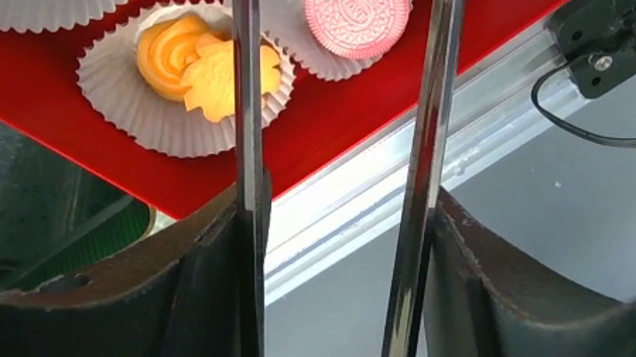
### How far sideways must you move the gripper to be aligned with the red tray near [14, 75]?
11.6 centimetres to the left.

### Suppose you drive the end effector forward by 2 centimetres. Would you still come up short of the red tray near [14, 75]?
Yes.

